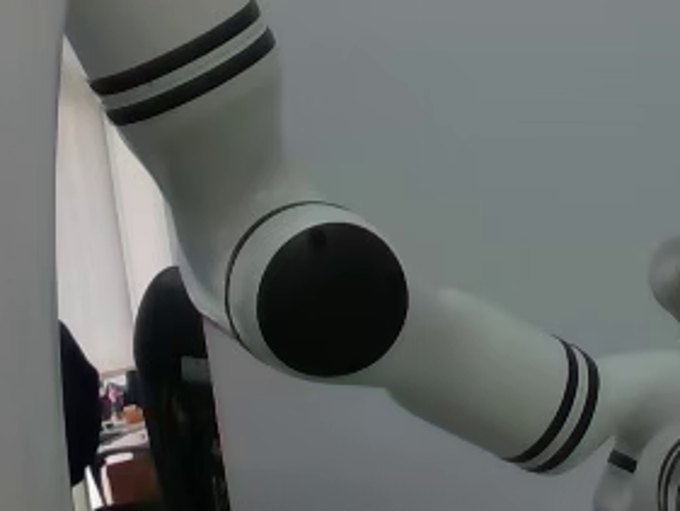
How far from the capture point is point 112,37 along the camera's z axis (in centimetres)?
55.3

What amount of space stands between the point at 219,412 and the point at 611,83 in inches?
11.72

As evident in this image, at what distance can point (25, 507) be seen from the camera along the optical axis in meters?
0.350

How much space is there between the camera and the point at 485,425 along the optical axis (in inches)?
23.88

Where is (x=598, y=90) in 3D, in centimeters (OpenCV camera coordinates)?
(15.0, -9.5, 83.8)

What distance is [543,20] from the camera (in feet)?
2.751

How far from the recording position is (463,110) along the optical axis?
847mm

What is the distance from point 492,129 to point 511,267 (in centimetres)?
8.2

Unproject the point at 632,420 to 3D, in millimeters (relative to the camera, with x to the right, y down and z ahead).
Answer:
(123, 69, 615)

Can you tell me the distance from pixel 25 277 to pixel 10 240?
0.037 ft

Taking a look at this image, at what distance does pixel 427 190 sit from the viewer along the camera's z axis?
0.853 meters

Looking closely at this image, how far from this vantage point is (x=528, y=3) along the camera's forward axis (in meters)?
0.839

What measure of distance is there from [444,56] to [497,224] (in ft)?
0.337

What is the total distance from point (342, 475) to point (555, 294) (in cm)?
16.2

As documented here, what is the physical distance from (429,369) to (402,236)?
26.9 centimetres

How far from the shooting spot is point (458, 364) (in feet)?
1.953

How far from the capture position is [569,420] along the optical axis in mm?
608

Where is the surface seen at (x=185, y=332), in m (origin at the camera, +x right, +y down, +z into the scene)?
(-0.148, 0.073, 1.451)
